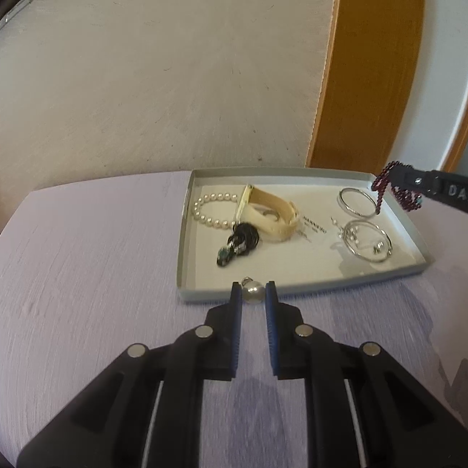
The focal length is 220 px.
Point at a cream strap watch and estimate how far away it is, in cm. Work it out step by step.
Pixel: (281, 228)
Edge pixels: (238, 202), (296, 227)
Apparent size = sqrt((296 - 238)**2 + (227 - 202)**2) = 63 px
Real size ~ 6.7 cm
Depth = focal length * real size / apparent size = 220 * 6.7 / 63 = 23.4 cm
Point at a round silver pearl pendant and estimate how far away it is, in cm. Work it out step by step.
Pixel: (253, 291)
Edge pixels: (252, 279), (254, 303)
Apparent size = sqrt((254 - 252)**2 + (303 - 279)**2) = 24 px
Real size ~ 1.5 cm
Depth = focal length * real size / apparent size = 220 * 1.5 / 24 = 13.8 cm
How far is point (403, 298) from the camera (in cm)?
20.3
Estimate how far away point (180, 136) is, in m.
0.314
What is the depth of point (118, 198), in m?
0.284
